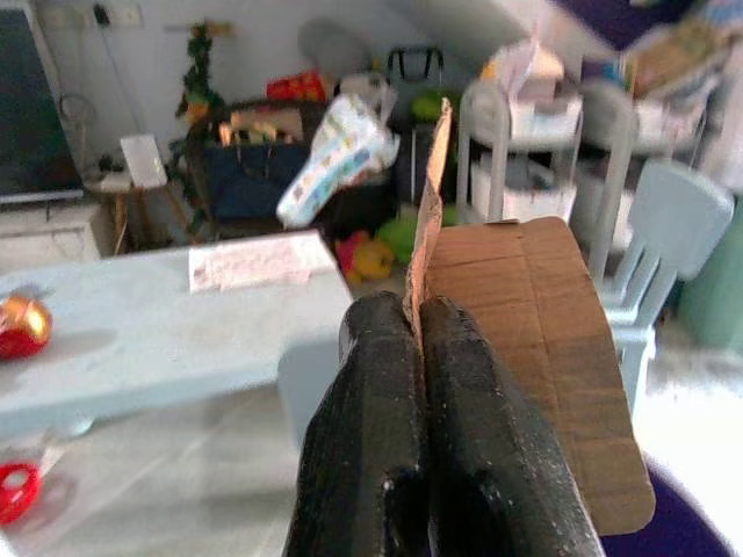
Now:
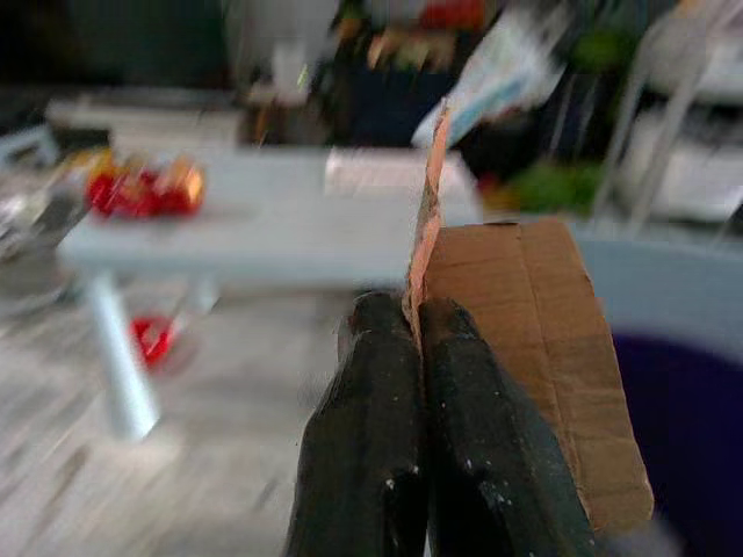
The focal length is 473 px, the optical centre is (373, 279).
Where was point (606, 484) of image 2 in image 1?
on the gripper
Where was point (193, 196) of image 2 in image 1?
[38, 329]
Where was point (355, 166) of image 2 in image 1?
[219, 259]
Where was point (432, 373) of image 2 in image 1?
on the gripper
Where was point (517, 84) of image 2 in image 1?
[363, 151]
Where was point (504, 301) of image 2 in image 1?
moved
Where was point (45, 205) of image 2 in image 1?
out of view
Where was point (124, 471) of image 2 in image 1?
out of view
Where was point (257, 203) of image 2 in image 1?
[116, 319]
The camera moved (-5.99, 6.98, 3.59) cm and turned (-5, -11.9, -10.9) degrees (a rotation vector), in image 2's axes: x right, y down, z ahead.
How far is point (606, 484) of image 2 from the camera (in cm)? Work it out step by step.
In image 1: it moves with the camera, so can't triangulate
Estimated depth ~ 10.8 cm
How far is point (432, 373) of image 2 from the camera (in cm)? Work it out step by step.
In image 1: it moves with the camera, so can't triangulate
Estimated depth ~ 7.0 cm
